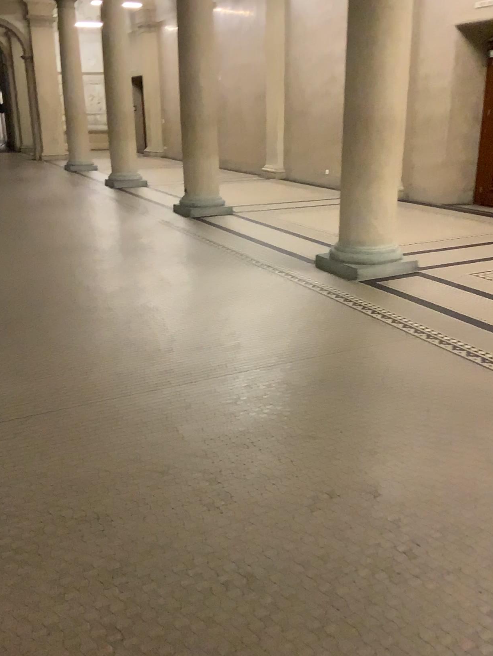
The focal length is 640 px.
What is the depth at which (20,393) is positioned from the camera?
3.52 metres

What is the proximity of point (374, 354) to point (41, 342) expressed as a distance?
7.12 feet

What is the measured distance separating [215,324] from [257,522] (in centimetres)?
227

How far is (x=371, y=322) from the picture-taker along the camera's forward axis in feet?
15.2

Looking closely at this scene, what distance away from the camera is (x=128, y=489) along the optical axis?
2645 mm

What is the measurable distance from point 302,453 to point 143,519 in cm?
80

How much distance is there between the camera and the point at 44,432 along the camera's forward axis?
3.11m

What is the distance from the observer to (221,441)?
9.90ft

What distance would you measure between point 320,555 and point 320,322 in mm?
2536

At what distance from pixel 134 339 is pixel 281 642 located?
2664 mm

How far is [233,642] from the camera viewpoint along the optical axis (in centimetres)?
190

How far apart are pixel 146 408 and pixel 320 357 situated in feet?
3.95

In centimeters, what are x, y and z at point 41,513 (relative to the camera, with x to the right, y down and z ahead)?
(-79, 72, 250)

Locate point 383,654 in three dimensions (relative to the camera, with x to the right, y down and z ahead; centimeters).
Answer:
(39, 93, 184)

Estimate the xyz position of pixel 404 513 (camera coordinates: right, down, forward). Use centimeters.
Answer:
(61, 72, 247)

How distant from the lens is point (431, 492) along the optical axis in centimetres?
260

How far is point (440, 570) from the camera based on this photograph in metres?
2.16

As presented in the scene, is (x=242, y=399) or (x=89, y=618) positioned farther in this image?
(x=242, y=399)

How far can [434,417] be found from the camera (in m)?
3.22
